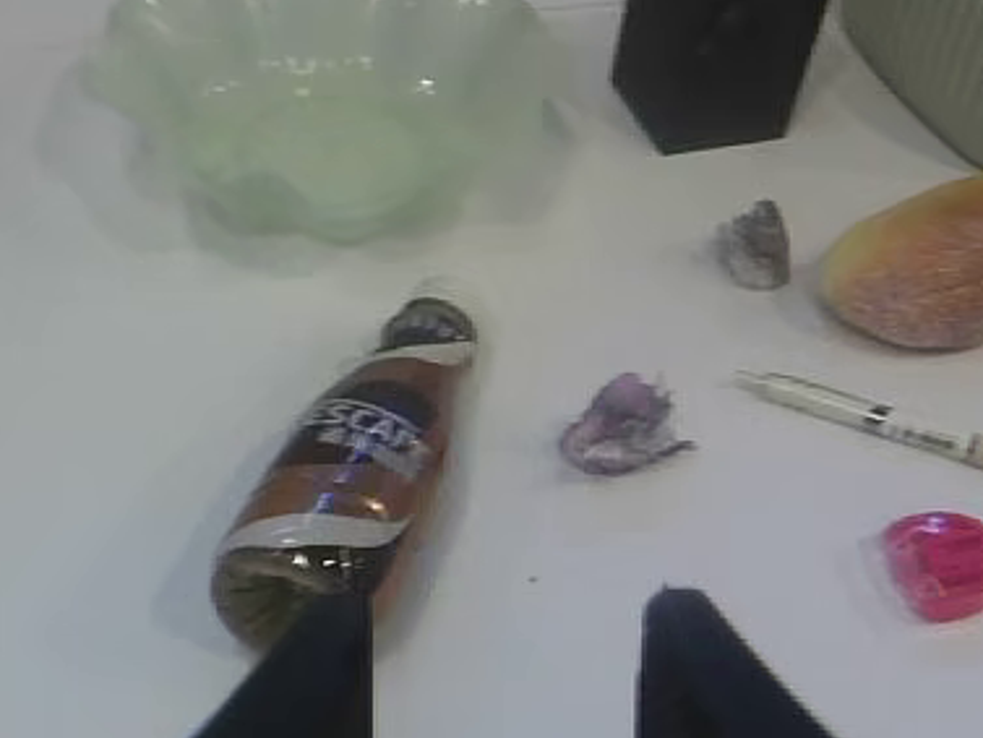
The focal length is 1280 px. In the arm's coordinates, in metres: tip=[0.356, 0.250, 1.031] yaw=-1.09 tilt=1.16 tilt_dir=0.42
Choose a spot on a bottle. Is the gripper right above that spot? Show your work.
Bottle: pixel (345, 491)
Spot straight below the gripper: below the image
Gap right in the image ~ -0.020 m
Gap up in the image ~ 0.192 m
Image right, in the arm's axes = (cos(yaw), sin(yaw)) = (cos(-1.09), sin(-1.09)) = (0.462, -0.887)
Image up, in the arm's axes = (-sin(yaw), cos(yaw)) = (0.887, 0.462)
Move = gap right * image right + gap up * image up = -0.020 * (0.462, -0.887) + 0.192 * (0.887, 0.462) = (0.161, 0.106) m
Target = tip + move = (0.356, 0.250) + (0.161, 0.106) = (0.517, 0.356) m
Distance to move = sqrt(0.161**2 + 0.106**2) = 0.193 m
Lined up (within 0.02 m)? 0.193 >= 0.02, so no
